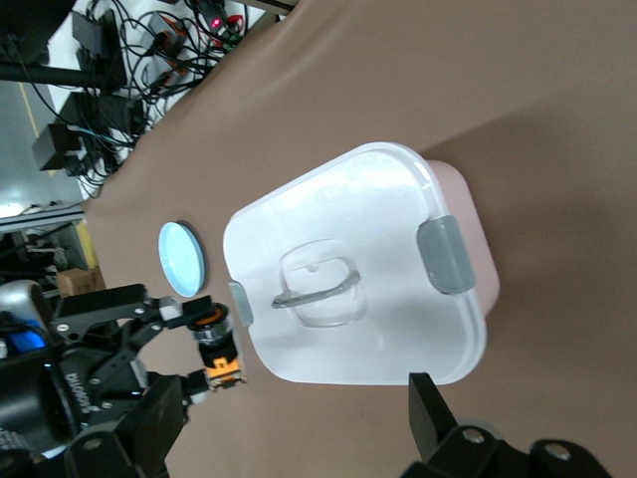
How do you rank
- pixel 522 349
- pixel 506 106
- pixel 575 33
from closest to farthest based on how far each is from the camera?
1. pixel 575 33
2. pixel 506 106
3. pixel 522 349

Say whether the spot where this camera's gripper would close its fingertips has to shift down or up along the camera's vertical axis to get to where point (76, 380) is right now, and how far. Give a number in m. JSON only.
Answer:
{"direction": "down", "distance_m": 0.047}

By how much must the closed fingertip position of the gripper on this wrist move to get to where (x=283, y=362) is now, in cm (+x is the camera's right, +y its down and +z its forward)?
(-3.9, 10.1, 34.1)

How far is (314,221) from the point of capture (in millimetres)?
416

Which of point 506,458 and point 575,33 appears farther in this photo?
point 575,33

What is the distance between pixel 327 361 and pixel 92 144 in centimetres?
101.5

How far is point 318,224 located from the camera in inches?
16.25

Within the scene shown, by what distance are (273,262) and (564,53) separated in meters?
0.38

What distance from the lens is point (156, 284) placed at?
1.07 meters

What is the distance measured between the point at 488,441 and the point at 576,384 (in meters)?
0.41

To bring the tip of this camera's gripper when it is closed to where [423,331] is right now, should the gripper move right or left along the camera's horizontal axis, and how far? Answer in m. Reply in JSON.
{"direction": "right", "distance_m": 0.105}

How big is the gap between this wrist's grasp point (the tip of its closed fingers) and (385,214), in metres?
0.22

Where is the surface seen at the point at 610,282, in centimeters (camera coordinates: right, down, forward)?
(28.9, 4.2, 38.0)

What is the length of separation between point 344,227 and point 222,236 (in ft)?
1.56

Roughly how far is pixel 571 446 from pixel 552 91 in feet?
1.26

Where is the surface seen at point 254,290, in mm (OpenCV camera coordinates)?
(-88, 66, 512)

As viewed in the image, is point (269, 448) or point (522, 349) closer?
point (522, 349)

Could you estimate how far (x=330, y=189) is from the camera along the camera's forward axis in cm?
39.1

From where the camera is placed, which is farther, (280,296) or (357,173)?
(280,296)

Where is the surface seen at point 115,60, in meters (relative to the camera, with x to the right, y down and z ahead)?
(-0.506, -0.445, 0.942)

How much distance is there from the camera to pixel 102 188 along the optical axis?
1190 mm

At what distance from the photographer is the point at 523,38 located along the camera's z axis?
1.265 ft

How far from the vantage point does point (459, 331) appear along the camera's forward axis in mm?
330

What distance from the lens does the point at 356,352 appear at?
41.6 cm

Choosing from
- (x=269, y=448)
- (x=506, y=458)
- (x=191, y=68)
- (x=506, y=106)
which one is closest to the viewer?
(x=506, y=458)

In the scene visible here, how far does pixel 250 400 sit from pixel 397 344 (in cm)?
58.3

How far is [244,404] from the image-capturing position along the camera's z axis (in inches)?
34.15
